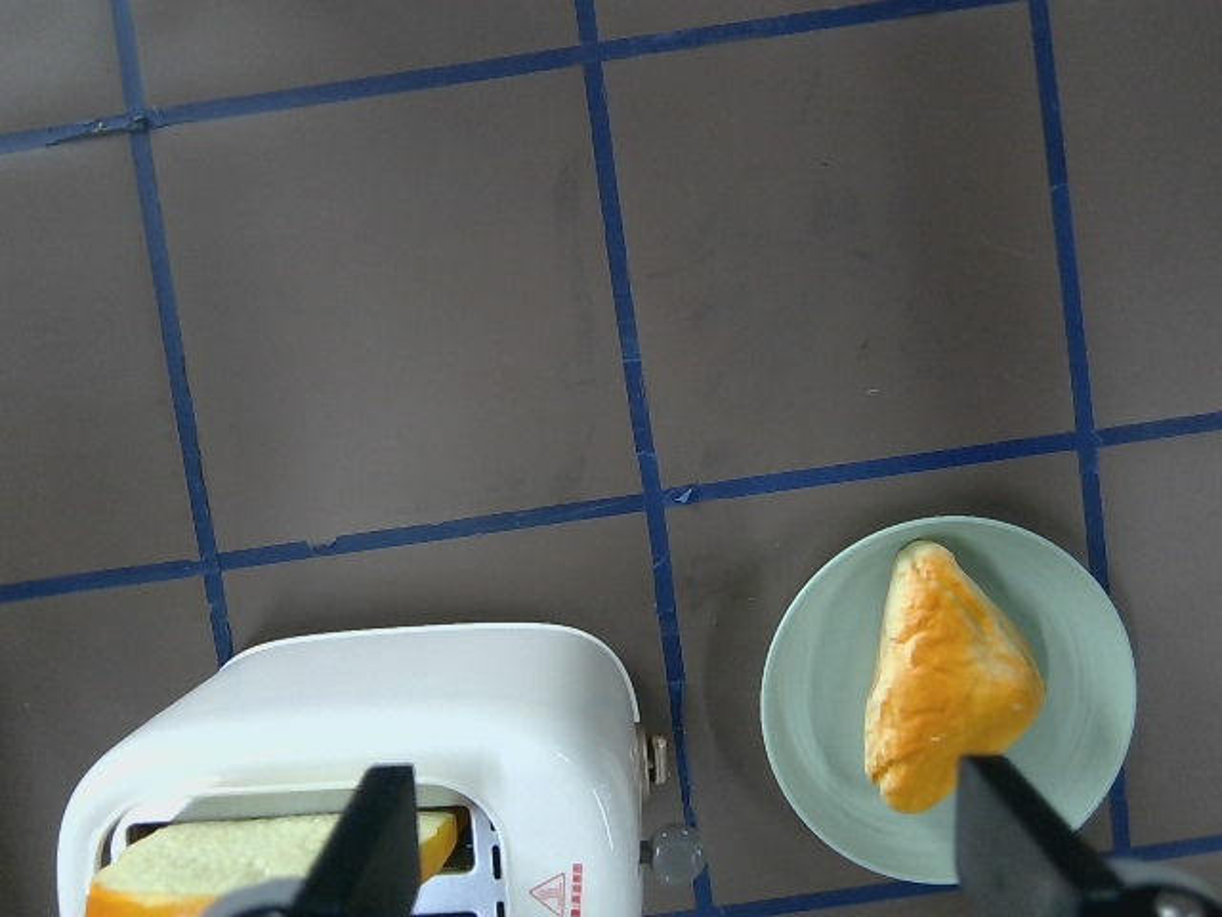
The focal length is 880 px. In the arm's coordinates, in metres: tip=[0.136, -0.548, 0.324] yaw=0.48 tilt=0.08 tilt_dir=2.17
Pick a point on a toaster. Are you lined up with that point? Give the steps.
Toaster: at (380, 715)
Where the gripper would land: (645, 555)
Error right in the image ≈ -0.109 m
Error up in the image ≈ -0.045 m
Image right, in the arm's axes = (cos(yaw), sin(yaw)) = (cos(0.48), sin(0.48)) = (0.887, 0.462)
Image up, in the arm's axes = (-sin(yaw), cos(yaw)) = (-0.462, 0.887)
Move = error right × image right + error up × image up = -0.109 × (0.887, 0.462) + (-0.045) × (-0.462, 0.887) = (-0.076, -0.090) m
New position = tip + move = (0.136, -0.548) + (-0.076, -0.090) = (0.060, -0.638) m
Distance to move = √((-0.076)² + (-0.090)²) = 0.118 m
Lined up (within 0.02 m)? 0.118 ≥ 0.02, so no
